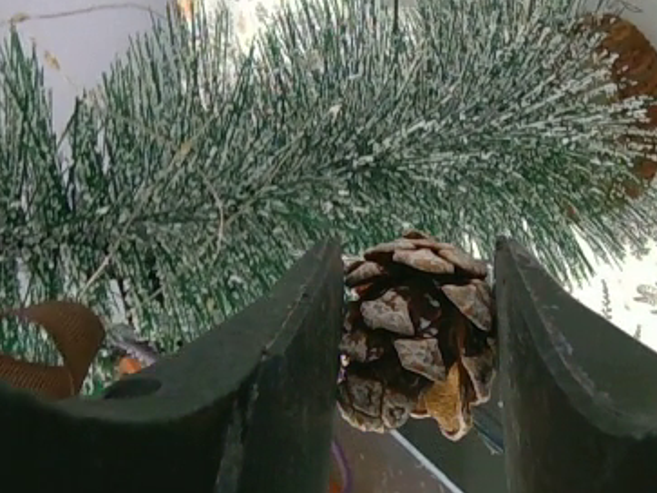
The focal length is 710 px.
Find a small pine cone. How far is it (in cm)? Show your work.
Position in the image: (418, 347)
Opposite edges: (415, 415), (424, 234)
Apparent size = sqrt((424 - 415)**2 + (415 - 234)**2) = 181 px
Physical size ~ 3.5 cm
Distance from the camera = focal length * physical size / apparent size = 710 * 3.5 / 181 = 13.7 cm
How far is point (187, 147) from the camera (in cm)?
21.6
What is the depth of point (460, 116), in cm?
24.5
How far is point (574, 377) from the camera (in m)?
0.075
